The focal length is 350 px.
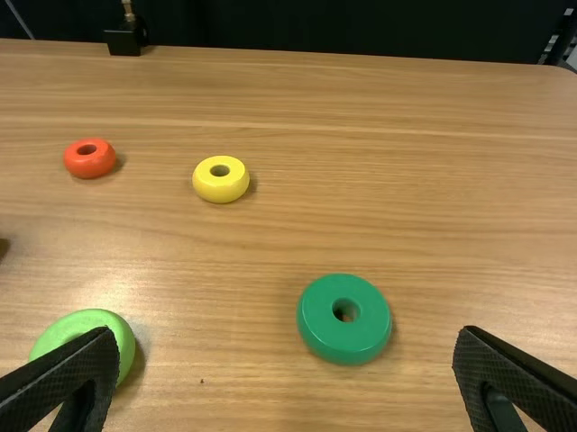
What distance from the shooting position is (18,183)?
31.0cm

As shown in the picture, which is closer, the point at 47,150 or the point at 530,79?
the point at 47,150

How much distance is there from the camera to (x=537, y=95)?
47.4 cm

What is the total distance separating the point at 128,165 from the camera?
1.094ft

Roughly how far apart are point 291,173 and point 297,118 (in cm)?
10.4

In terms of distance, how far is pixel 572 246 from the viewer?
28.1 cm

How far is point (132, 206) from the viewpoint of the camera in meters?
0.29

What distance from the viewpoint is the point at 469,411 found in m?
0.09

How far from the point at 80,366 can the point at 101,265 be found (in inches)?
7.52

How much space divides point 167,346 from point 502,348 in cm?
18.6

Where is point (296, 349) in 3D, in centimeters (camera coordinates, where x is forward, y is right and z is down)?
(21.2, 0.8, 8.0)

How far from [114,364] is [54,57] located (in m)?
0.57

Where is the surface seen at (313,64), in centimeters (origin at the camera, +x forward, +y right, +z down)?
(51.9, 4.5, -22.9)

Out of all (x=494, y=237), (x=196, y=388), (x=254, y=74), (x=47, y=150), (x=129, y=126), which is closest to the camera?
(x=196, y=388)

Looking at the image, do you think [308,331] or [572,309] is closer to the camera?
[308,331]

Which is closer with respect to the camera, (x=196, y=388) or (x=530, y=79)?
(x=196, y=388)

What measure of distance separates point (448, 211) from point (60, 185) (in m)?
0.34

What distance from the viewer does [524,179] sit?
341 mm

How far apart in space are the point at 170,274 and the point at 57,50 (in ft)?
1.57

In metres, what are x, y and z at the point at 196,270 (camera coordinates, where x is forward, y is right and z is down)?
(0.251, -0.062, 0.038)

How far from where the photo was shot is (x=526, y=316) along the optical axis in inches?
9.21

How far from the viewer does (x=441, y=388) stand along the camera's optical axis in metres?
0.20

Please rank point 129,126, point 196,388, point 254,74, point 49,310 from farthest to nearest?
1. point 254,74
2. point 129,126
3. point 49,310
4. point 196,388
